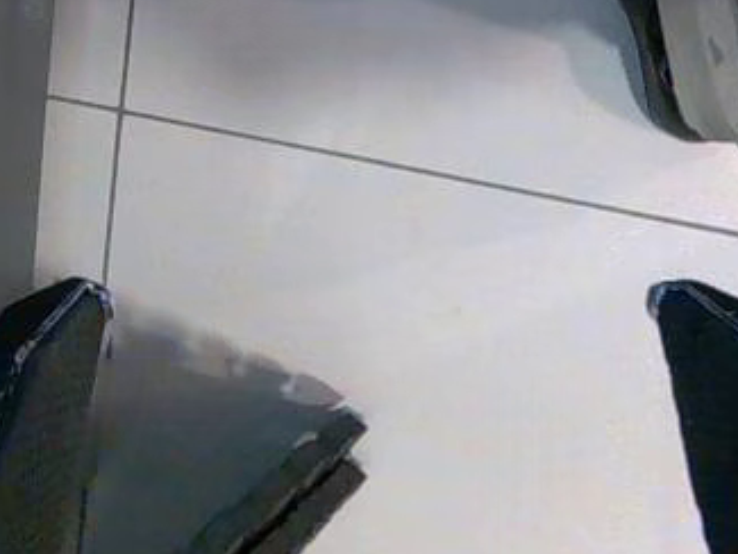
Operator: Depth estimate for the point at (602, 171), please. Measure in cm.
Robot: 59.8 cm, roughly.
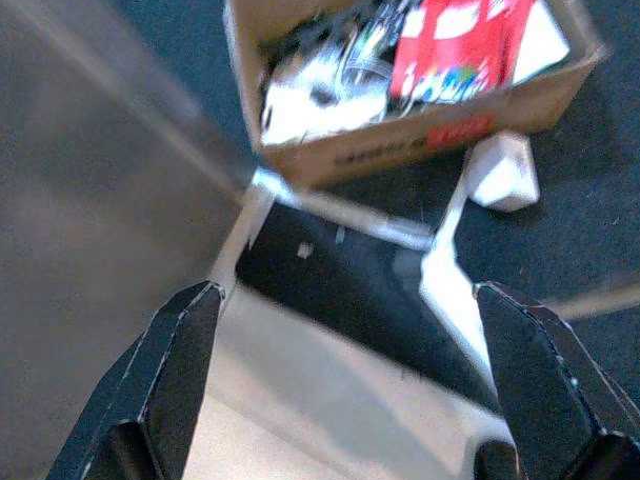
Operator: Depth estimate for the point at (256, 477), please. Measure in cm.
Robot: 67.1 cm, roughly.
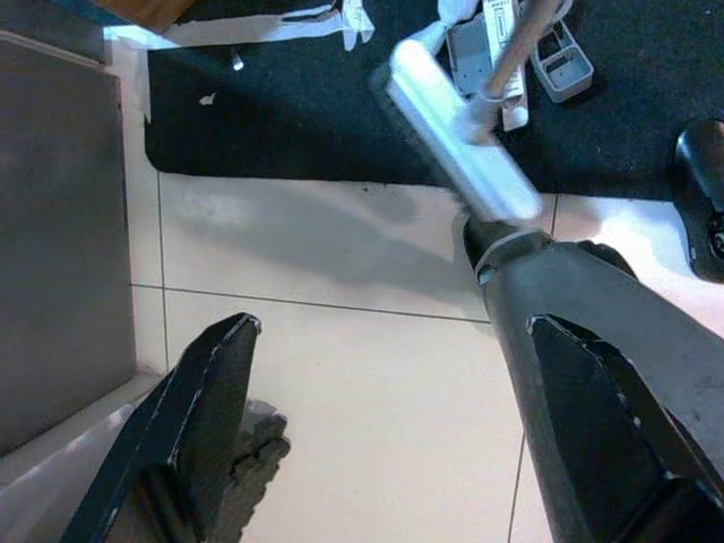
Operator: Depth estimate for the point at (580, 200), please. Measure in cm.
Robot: 57.9 cm, roughly.
